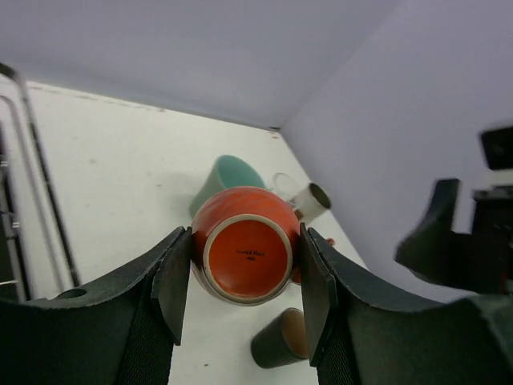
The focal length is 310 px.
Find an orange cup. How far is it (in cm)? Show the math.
Location: (244, 228)
Edges: (245, 187), (245, 304)
Span in pixels = 304 - 187 = 117 px
Actual span ≈ 5.1 cm
Distance = focal length * actual span / span in pixels = 310 * 5.1 / 117 = 13.5 cm
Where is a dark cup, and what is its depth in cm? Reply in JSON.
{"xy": [280, 345], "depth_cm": 40.3}
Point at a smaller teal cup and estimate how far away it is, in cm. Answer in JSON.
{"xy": [230, 172], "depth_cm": 53.9}
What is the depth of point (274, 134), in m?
0.98
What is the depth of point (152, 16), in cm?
53.2
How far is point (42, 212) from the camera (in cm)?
37.7
